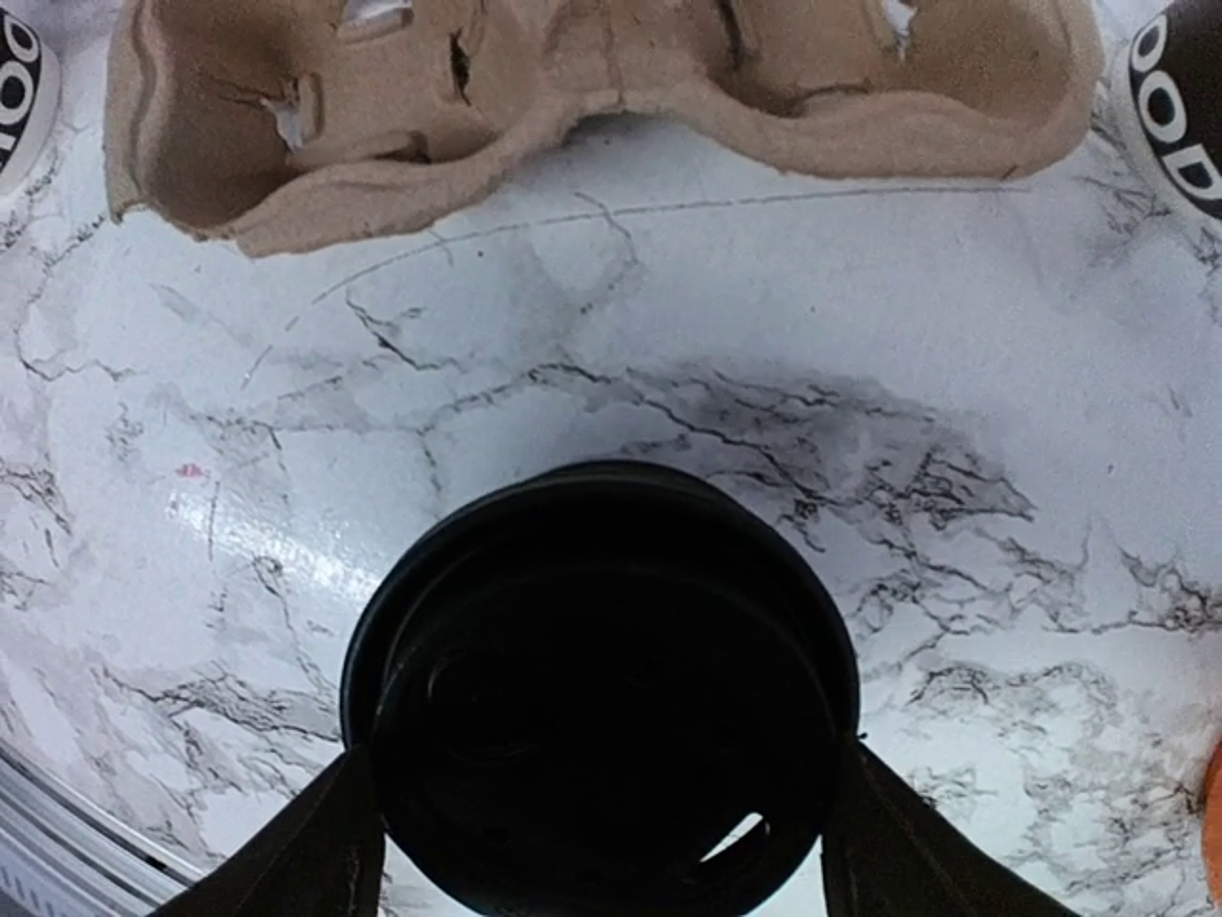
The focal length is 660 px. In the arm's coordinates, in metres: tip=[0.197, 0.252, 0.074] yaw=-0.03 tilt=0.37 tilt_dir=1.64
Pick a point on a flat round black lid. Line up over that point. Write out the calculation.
Flat round black lid: at (602, 707)
Where the gripper would land: (603, 787)
Gap right in the picture ≈ 0.000 m
Gap up in the picture ≈ 0.017 m
Picture right, in the arm's axes = (cos(yaw), sin(yaw)) = (cos(-0.03), sin(-0.03)) = (1.000, -0.030)
Picture up, in the arm's axes = (-sin(yaw), cos(yaw)) = (0.030, 1.000)
Move = gap right × picture right + gap up × picture up = 0.000 × (1.000, -0.030) + 0.017 × (0.030, 1.000) = (0.001, 0.017) m
Target = tip + move = (0.197, 0.252) + (0.001, 0.017) = (0.198, 0.269) m
Length of the move = √(0.001² + 0.017²) = 0.017 m
Lined up before the move (within 0.02 m)? 0.017 < 0.02, so yes
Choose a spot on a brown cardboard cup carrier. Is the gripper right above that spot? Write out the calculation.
Brown cardboard cup carrier: at (575, 79)
Where the gripper would land: (603, 787)
Gap right in the picture ≈ -0.005 m
Gap up in the picture ≈ 0.120 m
Picture right, in the arm's axes = (cos(yaw), sin(yaw)) = (cos(-0.03), sin(-0.03)) = (1.000, -0.030)
Picture up, in the arm's axes = (-sin(yaw), cos(yaw)) = (0.030, 1.000)
Move = gap right × picture right + gap up × picture up = -0.005 × (1.000, -0.030) + 0.120 × (0.030, 1.000) = (-0.001, 0.120) m
Target = tip + move = (0.197, 0.252) + (-0.001, 0.120) = (0.196, 0.372) m
Length of the move = √((-0.001)² + 0.120²) = 0.120 m
Lined up (within 0.02 m)? 0.120 ≥ 0.02, so no
